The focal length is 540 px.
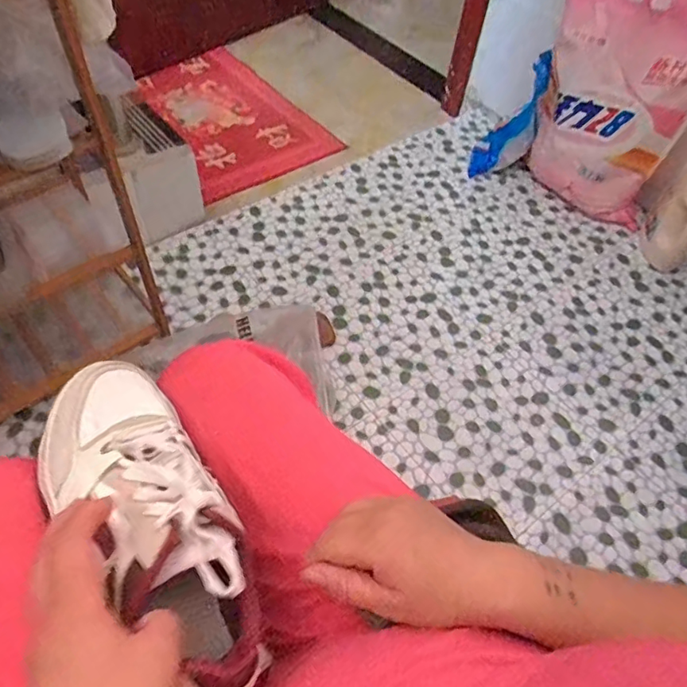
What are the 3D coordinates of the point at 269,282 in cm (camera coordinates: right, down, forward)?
(-15.5, -12.8, 114.1)

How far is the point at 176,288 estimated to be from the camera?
1.114 meters

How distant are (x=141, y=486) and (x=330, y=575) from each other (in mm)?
133

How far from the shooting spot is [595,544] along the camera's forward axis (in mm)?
849

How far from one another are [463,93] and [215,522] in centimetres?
176.9

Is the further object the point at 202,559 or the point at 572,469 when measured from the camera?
the point at 572,469

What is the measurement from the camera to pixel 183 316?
1.070 meters

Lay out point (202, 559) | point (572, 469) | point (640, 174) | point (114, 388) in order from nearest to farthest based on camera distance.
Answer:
1. point (202, 559)
2. point (114, 388)
3. point (572, 469)
4. point (640, 174)

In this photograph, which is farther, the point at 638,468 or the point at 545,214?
the point at 545,214

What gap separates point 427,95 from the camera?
73.99 inches

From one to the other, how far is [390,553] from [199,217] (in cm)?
104.8

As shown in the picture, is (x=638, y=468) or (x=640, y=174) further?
(x=640, y=174)

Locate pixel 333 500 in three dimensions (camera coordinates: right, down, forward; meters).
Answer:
(-0.008, 0.123, 0.425)

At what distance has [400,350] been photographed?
1.053 meters

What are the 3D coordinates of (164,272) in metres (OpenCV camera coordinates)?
(-0.375, -0.149, 1.135)

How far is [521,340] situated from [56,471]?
91.6 cm

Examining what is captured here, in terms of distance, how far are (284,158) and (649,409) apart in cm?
115.7

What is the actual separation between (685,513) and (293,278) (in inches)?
32.81

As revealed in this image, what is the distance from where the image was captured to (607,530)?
0.863 meters

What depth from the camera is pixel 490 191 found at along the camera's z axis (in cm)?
140.9

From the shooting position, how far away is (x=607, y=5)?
117.5 centimetres

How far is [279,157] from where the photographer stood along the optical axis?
160.8 centimetres

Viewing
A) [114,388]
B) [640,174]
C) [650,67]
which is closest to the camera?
[114,388]
